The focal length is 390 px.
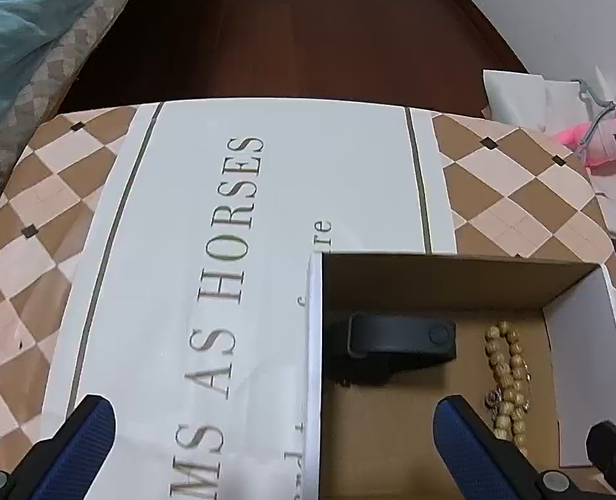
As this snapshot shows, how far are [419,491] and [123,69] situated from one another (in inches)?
51.97

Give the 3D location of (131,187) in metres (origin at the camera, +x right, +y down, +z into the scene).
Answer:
(-0.137, -0.052, 0.285)

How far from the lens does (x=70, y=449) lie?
0.07 metres

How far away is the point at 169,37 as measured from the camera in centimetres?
117.0

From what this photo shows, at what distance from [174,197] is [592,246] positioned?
13.86 inches

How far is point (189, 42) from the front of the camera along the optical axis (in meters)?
1.15

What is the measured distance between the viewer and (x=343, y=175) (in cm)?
29.7

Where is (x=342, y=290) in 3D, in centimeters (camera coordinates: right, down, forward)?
(1.9, 2.2, 21.5)

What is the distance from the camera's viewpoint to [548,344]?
0.23 meters

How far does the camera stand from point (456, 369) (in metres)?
0.23

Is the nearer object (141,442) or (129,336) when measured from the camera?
(141,442)

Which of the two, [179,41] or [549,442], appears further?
[179,41]

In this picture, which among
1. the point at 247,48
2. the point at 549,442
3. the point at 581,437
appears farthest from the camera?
the point at 247,48

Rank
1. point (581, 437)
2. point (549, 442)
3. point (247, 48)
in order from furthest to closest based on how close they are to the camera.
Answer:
point (247, 48) → point (549, 442) → point (581, 437)

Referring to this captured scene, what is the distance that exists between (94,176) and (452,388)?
31.4 cm

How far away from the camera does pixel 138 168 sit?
0.966 feet

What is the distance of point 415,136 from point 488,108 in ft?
2.06

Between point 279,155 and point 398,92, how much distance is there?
2.884 feet

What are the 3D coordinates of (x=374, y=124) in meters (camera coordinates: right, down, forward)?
(0.059, -0.110, 0.327)

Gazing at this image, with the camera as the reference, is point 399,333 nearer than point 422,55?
Yes

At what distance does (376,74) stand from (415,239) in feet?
3.19

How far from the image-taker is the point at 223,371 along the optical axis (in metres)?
0.22

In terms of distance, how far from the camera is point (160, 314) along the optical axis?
0.24 m
